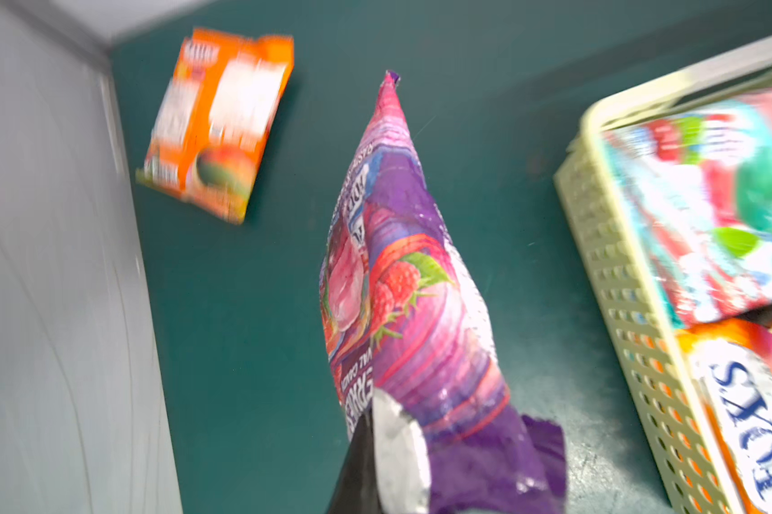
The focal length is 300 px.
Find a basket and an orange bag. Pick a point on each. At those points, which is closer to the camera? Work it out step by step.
Basket: at (698, 482), depth ≈ 18.5 cm
Orange bag: at (231, 74), depth ≈ 31.1 cm
Compare the depths: 18.5 < 31.1
Closer: basket
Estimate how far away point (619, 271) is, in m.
0.204
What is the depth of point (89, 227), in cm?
31.4
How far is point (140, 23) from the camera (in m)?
0.355
